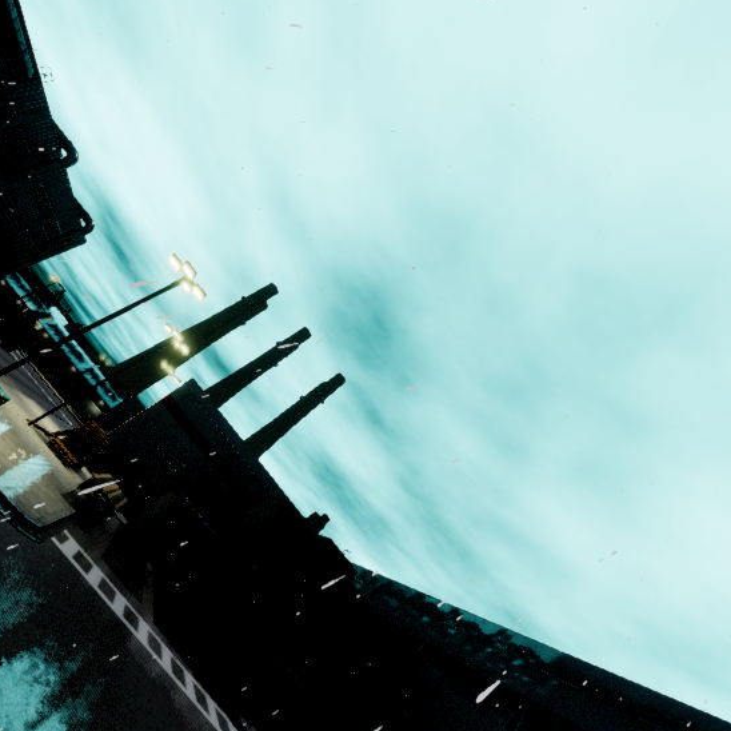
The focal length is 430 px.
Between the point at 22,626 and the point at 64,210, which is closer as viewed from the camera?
the point at 22,626

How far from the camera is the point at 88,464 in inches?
1430

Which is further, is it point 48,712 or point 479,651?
point 479,651

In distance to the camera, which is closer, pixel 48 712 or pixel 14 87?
pixel 48 712

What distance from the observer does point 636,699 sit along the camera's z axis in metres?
15.2

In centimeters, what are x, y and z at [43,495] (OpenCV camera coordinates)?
(-1242, 501, 1716)

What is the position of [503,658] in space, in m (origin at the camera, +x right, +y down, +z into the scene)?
(6.73, 14.04, 20.56)

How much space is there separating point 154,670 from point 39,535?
19.0 feet

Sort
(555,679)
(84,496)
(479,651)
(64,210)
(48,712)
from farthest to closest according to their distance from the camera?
(64,210) > (84,496) > (479,651) > (555,679) > (48,712)

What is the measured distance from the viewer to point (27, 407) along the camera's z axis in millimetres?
31601

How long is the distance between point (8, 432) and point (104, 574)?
7.98 m

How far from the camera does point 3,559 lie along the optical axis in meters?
10.7

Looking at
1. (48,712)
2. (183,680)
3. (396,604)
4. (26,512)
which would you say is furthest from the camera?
(396,604)

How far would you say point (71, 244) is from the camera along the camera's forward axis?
58.3m

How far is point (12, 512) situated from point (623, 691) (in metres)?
21.6

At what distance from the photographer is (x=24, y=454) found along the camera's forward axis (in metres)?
19.7

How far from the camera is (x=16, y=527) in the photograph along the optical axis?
1286 cm

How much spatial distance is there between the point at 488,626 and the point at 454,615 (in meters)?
2.80

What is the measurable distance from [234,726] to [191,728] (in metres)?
6.20

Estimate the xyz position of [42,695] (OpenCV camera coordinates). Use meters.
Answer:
(-5.75, 5.90, 7.99)

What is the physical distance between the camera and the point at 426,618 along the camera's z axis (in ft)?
87.1

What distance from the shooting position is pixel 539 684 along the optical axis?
720 inches

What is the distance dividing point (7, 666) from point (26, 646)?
3.74 feet
